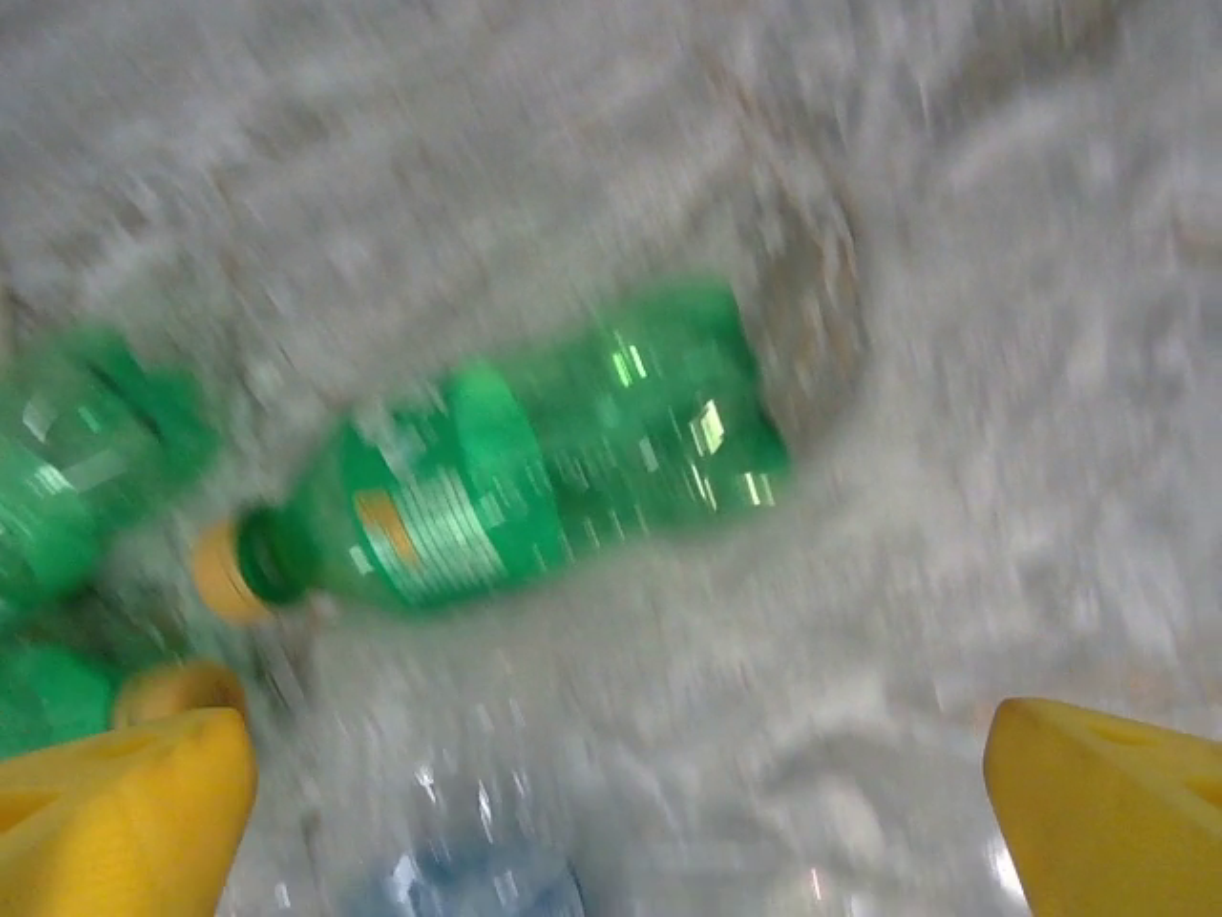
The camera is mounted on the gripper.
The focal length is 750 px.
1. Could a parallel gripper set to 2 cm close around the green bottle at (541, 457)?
No.
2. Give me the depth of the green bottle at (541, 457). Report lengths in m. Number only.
0.165
